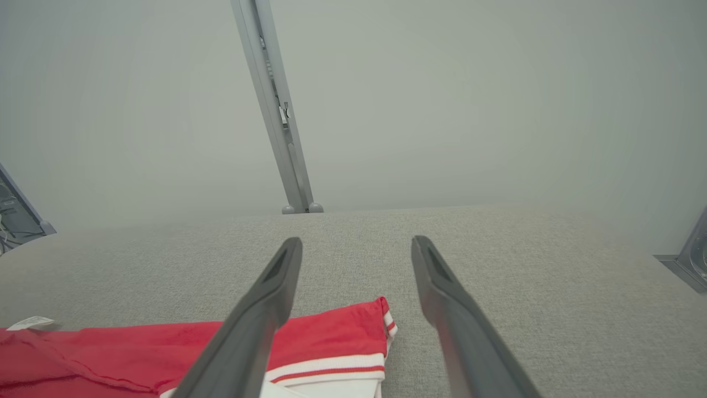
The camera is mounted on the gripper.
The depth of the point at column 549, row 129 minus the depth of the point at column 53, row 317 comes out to 27.3 cm.
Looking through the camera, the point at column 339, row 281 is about 28.5 cm away.
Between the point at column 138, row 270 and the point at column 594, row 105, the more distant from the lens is the point at column 594, row 105.
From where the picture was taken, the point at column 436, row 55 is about 52.8 cm away.
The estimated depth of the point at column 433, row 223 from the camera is 37.5 cm.
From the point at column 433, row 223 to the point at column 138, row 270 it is 39.6 cm.
